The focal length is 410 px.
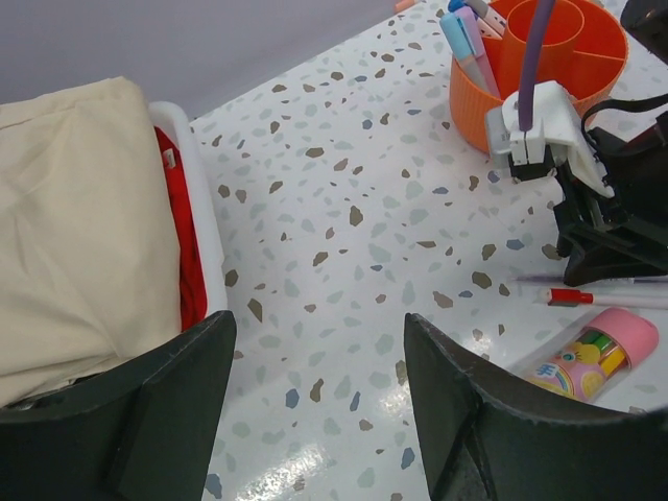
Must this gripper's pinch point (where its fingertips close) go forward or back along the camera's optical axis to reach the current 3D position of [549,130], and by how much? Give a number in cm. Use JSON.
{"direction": "forward", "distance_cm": 7.1}

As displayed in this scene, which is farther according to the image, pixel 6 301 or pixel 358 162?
pixel 358 162

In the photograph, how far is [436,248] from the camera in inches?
15.39

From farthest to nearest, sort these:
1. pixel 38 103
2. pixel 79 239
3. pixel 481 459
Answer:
pixel 38 103
pixel 79 239
pixel 481 459

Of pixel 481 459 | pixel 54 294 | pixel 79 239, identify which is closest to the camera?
pixel 481 459

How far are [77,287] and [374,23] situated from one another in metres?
0.54

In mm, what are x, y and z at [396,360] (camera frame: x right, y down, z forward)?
(47, 91, 347)

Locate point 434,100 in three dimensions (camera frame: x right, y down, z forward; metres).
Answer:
(0.112, -0.182, 0.483)

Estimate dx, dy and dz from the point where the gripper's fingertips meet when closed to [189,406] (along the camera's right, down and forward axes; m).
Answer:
(-0.030, 0.014, -0.046)

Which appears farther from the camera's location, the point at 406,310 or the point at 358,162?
the point at 358,162

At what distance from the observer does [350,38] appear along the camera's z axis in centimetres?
58.1

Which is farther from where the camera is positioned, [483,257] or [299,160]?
[299,160]

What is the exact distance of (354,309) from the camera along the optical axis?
374 millimetres

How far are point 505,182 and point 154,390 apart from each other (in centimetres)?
40.5

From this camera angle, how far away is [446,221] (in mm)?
404

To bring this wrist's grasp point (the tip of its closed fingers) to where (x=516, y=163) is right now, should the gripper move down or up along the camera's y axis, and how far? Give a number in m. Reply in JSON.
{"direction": "up", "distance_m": 0.076}

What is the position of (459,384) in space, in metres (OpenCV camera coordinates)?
(0.024, 0.027, 0.083)

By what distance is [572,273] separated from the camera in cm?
32.1

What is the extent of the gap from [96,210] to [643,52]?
0.60 m

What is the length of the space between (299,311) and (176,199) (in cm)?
14.5

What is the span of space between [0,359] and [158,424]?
0.792 feet

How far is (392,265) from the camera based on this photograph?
389mm

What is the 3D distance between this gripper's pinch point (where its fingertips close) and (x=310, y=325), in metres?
0.23

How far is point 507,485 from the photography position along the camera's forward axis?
6.1 cm

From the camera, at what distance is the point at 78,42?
43.0cm

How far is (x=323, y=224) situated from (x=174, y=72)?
11.44 inches

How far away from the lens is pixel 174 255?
309mm
